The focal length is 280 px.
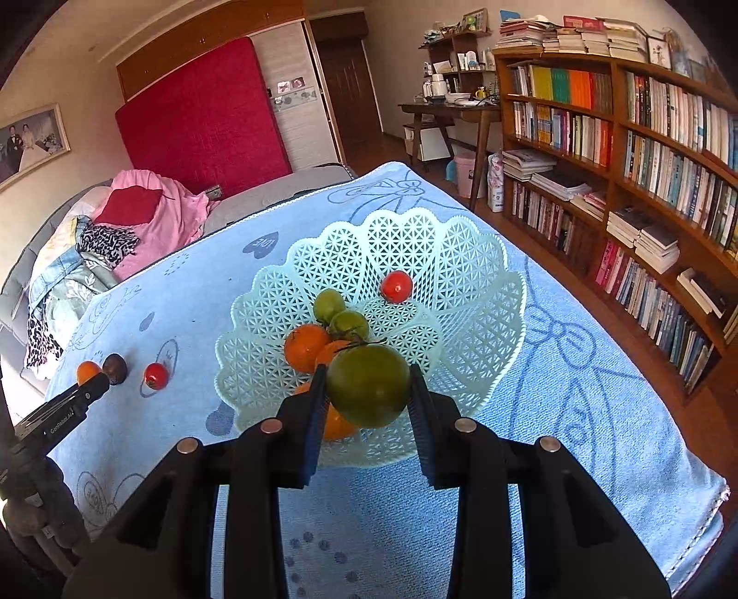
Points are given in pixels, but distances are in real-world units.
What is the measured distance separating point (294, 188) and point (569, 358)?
1879mm

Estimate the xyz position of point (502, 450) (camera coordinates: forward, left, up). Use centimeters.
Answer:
(6.4, -3.8, -4.1)

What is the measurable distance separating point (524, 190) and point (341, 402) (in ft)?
6.026

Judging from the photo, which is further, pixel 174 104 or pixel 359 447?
pixel 174 104

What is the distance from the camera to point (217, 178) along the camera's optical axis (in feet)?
8.391

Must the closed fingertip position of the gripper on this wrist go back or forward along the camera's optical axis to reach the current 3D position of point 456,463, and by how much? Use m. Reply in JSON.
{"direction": "back", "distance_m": 0.064}

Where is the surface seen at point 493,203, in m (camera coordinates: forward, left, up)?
(1.736, -0.885, 0.684)

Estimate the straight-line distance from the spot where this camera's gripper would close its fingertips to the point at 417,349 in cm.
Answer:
8.4

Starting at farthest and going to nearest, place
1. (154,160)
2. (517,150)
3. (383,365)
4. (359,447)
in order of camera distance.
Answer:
1. (154,160)
2. (517,150)
3. (359,447)
4. (383,365)

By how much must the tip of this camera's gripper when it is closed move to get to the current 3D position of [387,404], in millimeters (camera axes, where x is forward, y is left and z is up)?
(-31, -7, 0)

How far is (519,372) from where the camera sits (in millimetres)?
177

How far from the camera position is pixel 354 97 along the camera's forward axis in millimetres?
4289

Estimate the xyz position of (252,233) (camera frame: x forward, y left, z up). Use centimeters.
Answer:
(45.9, 19.8, 12.1)

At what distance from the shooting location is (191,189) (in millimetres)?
2552

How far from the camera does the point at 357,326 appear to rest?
20.8 cm

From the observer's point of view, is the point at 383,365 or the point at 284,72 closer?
the point at 383,365

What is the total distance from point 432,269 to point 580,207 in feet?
4.378

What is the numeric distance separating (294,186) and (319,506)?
1.942 metres

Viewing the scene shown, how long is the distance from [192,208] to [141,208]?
1.485 feet

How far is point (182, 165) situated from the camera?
2.375 metres

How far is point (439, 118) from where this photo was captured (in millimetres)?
2263

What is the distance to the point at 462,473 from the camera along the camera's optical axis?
0.063 metres

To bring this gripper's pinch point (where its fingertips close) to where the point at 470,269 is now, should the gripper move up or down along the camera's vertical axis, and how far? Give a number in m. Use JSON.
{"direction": "up", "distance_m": 0.061}

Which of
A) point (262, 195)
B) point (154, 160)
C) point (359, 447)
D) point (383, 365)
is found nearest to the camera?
point (383, 365)

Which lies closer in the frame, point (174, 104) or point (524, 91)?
point (524, 91)

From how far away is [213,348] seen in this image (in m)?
0.267

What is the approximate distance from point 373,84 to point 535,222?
14.813ft
